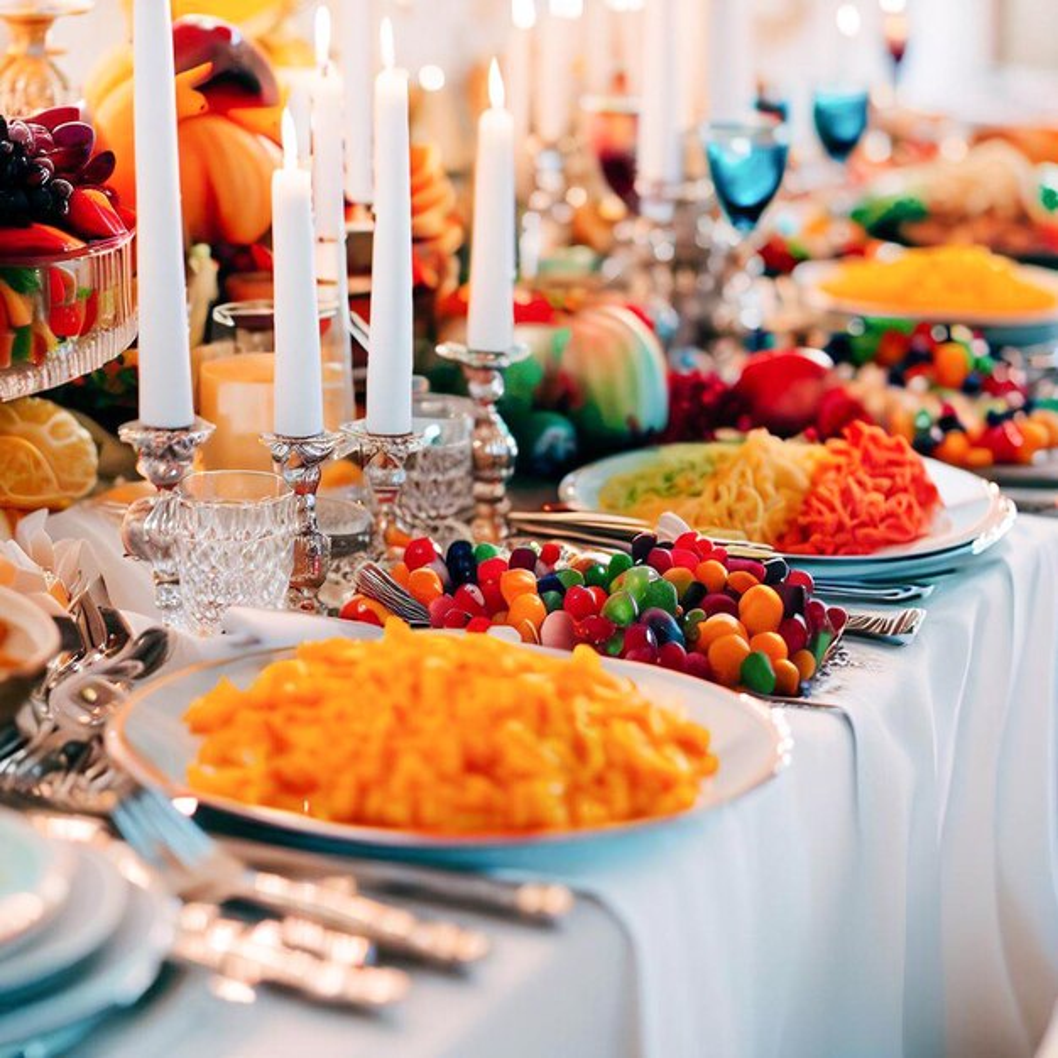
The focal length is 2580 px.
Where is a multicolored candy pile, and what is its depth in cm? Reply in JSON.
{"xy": [632, 607], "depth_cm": 126.8}
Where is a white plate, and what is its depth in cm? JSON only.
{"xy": [700, 698], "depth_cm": 116.6}
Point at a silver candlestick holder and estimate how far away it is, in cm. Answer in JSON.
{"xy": [161, 506], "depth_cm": 130.4}
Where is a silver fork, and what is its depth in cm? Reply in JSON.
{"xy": [278, 891], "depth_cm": 100.6}
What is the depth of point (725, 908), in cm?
110.4
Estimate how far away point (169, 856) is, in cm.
102.7
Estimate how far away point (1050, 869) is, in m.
1.540
